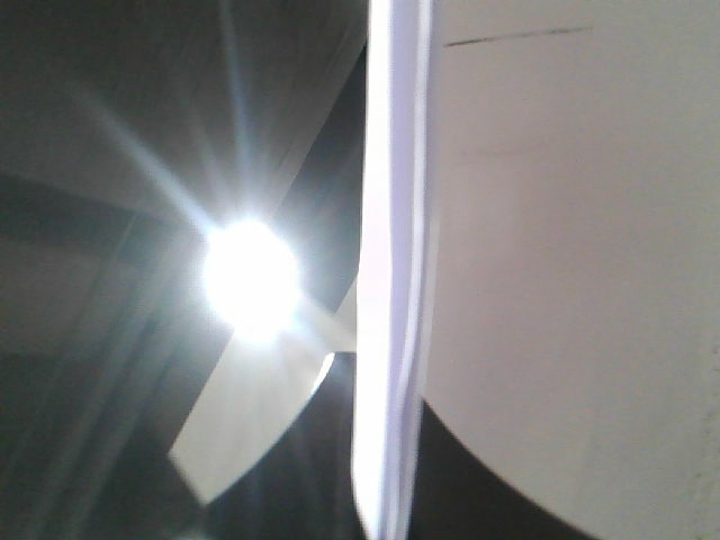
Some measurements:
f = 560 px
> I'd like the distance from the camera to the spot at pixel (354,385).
10.4 centimetres
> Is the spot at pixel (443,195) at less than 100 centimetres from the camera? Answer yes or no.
yes
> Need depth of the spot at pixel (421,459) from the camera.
8.1 centimetres
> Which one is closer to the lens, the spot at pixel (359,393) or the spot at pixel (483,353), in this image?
the spot at pixel (359,393)
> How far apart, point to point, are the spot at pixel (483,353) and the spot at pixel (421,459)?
59.7 centimetres
